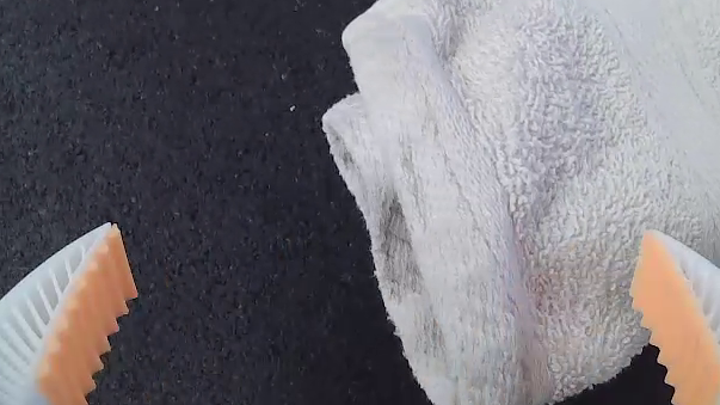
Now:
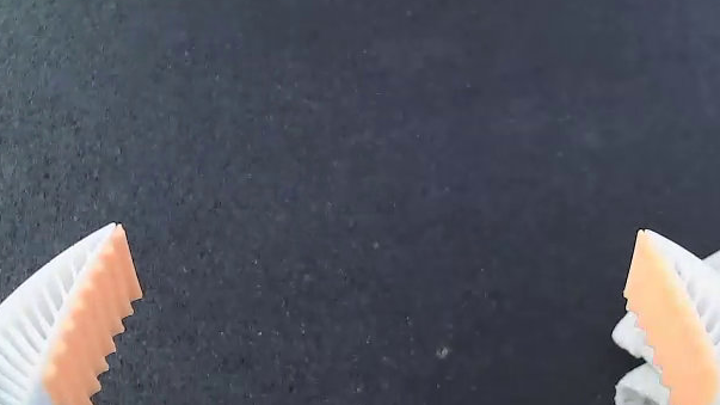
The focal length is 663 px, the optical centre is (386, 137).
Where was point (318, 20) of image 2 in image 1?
out of view
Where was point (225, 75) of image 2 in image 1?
out of view
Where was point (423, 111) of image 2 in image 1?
out of view
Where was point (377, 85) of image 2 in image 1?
out of view
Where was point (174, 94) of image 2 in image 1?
out of view
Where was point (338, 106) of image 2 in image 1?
out of view
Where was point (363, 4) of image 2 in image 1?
out of view
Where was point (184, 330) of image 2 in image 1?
[72, 21]
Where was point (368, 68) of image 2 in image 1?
out of view
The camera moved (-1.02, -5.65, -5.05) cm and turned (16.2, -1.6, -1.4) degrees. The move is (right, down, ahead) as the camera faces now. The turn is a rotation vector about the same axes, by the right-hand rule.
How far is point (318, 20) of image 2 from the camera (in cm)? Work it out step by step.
Same point in image 1: out of view, so can't triangulate
Depth ≈ 30.2 cm
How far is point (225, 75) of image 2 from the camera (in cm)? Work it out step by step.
Same point in image 1: out of view, so can't triangulate
Depth ≈ 28.0 cm
